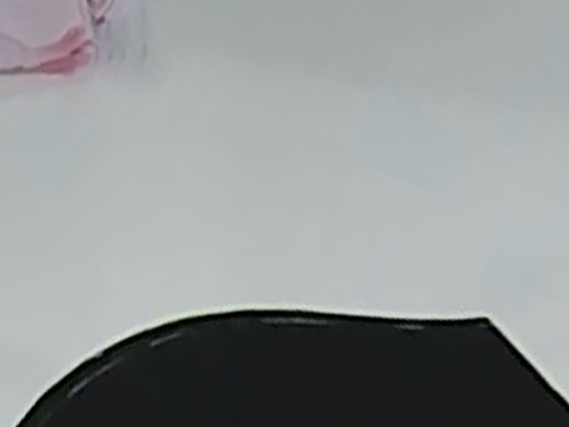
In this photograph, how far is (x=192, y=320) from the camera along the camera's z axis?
78.4cm

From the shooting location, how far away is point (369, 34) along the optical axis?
4.850 feet

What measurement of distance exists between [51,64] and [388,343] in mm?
414

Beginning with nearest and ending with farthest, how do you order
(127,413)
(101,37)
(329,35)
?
(127,413) < (101,37) < (329,35)

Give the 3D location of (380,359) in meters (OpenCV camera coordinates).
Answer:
(0.063, 0.097, 0.774)

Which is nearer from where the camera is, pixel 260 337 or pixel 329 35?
pixel 260 337

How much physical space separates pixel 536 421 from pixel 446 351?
72 mm

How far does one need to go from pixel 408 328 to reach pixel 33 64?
0.42 metres

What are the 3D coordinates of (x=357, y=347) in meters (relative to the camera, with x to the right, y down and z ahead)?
(0.049, 0.089, 0.779)

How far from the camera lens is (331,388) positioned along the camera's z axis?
75.9cm

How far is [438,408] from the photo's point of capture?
0.75 m

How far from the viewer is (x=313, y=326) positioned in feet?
2.57

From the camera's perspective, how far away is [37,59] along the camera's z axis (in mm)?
991

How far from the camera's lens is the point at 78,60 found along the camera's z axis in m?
1.01

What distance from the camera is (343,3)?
1.44 m

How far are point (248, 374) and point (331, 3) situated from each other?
0.78 metres

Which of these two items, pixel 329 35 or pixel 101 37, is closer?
pixel 101 37

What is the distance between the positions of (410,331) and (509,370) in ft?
0.23

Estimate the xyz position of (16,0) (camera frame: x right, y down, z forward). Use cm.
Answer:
(-23.2, -18.4, 97.4)

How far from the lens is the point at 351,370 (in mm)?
769

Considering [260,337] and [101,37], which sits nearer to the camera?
[260,337]

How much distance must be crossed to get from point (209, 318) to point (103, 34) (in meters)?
0.37

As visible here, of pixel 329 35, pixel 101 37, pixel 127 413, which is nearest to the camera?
pixel 127 413
